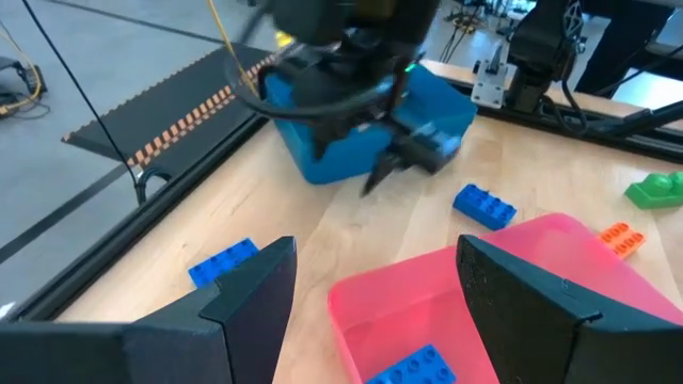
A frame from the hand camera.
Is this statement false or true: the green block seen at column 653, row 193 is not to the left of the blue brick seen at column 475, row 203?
true

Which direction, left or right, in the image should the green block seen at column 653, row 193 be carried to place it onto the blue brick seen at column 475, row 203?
left

